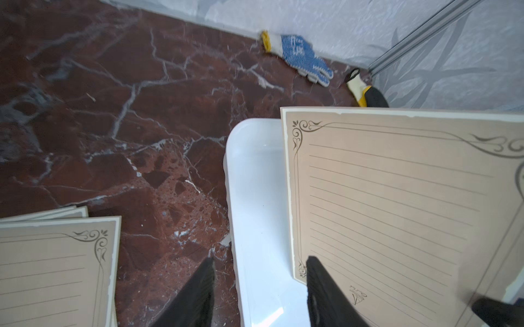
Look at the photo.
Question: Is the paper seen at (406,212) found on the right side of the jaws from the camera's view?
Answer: yes

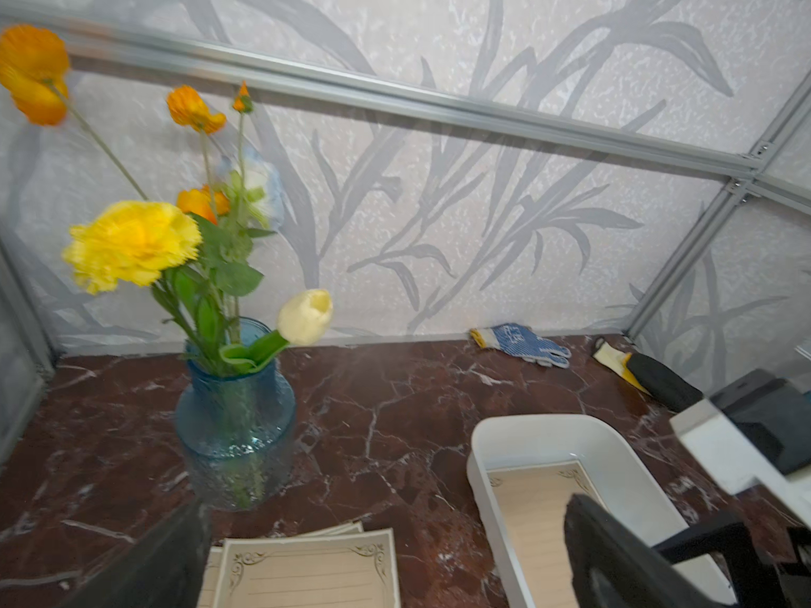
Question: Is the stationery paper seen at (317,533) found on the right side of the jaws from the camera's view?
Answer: no

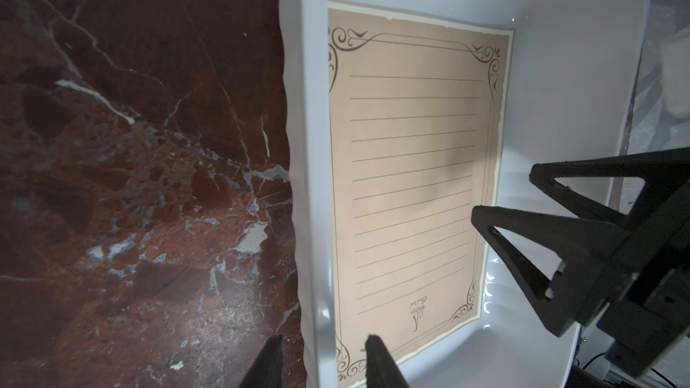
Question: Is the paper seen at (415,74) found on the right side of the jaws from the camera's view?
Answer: yes

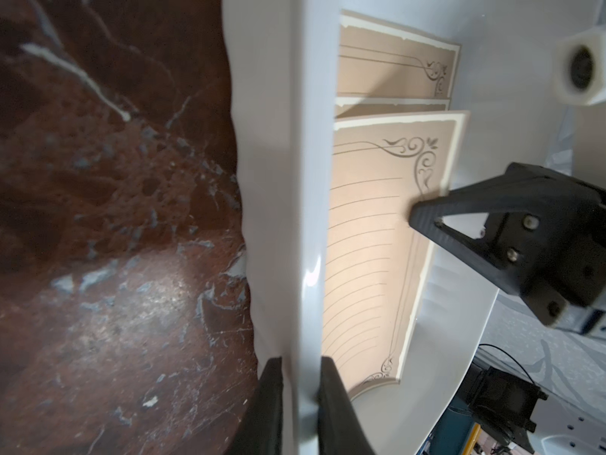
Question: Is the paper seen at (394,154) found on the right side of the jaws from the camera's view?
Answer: yes

